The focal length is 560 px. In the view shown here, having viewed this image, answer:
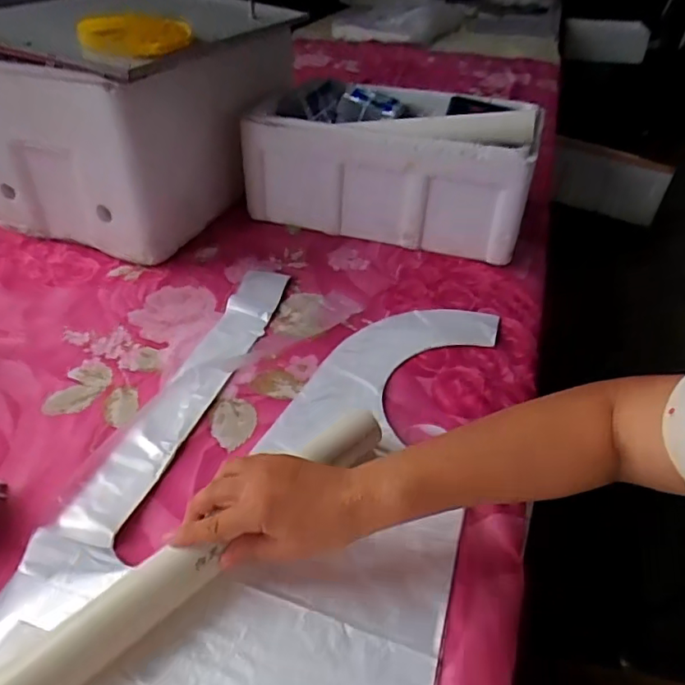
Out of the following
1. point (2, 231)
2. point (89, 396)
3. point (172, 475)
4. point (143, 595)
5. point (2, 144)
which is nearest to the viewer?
point (143, 595)

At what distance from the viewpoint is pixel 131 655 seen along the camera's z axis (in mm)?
369

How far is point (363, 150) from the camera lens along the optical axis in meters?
0.72

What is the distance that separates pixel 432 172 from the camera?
717 millimetres

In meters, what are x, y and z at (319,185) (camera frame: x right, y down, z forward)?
(-0.030, -0.211, 0.748)

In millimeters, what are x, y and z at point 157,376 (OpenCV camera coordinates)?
(-191, 35, 575)

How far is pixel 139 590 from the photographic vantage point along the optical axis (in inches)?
14.86

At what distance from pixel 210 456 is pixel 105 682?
193 mm

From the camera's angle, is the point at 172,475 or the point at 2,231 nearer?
the point at 172,475

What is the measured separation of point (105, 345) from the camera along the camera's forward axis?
2.024 feet

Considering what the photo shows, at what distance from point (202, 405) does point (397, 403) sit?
195 mm

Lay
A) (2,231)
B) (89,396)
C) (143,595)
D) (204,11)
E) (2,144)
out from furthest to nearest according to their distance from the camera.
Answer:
(204,11) → (2,231) → (2,144) → (89,396) → (143,595)

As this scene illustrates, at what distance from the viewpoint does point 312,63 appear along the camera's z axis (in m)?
1.74

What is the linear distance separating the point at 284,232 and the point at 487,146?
0.982 feet

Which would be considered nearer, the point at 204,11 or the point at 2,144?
the point at 2,144

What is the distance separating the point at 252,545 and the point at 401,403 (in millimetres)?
224

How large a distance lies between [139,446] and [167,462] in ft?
0.11

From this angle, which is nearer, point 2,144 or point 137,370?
point 137,370

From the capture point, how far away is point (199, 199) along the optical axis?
2.401ft

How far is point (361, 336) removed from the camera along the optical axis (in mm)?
635

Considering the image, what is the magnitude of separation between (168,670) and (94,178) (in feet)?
1.82

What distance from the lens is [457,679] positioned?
1.200ft

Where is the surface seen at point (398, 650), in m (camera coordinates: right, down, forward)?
(0.038, 0.209, 0.378)
